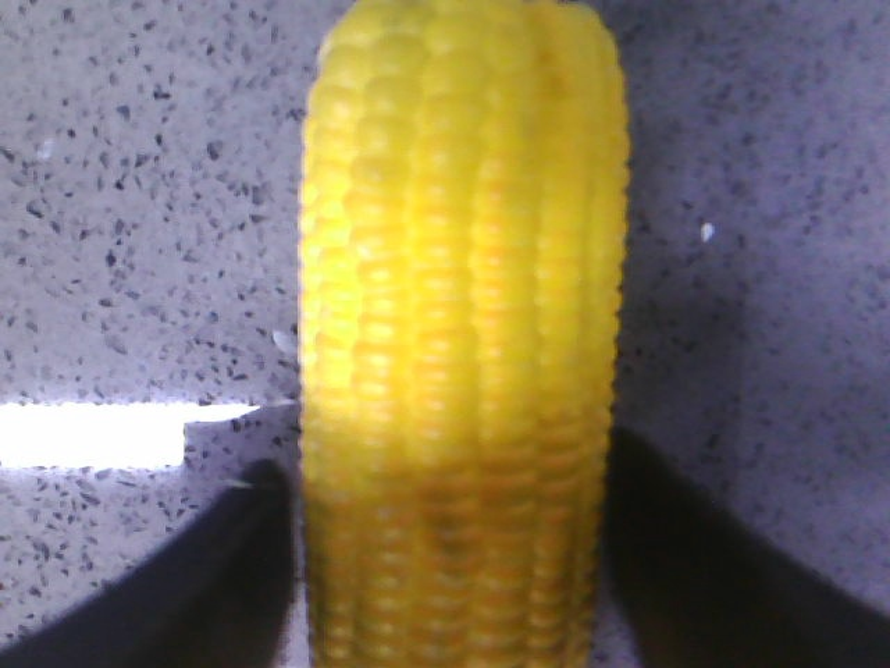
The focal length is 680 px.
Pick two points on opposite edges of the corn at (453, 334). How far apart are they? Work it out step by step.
True size ≈ 4.7 cm
Edges: (301, 334), (615, 334)
Size in the image = 615 - 301 = 314 px
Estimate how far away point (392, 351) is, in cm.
9.2
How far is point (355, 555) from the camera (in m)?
0.096
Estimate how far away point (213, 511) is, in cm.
9.5
